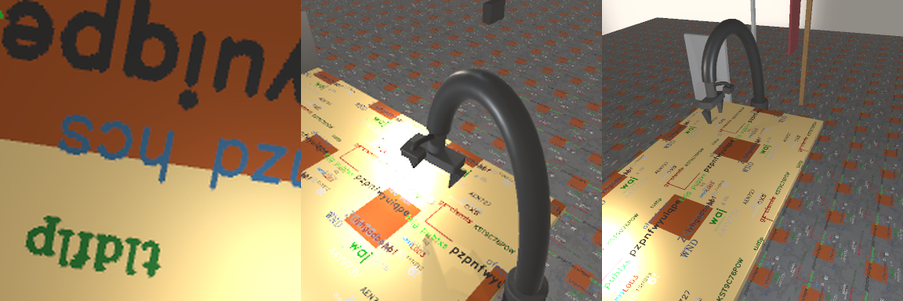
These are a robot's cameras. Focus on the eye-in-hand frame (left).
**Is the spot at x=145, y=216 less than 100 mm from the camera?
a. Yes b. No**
b

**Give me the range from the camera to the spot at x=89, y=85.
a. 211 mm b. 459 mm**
a

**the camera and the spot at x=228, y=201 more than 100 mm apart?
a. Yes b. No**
a

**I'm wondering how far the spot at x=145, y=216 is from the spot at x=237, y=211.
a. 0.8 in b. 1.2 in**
b

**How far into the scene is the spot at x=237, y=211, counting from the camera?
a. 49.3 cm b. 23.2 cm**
b

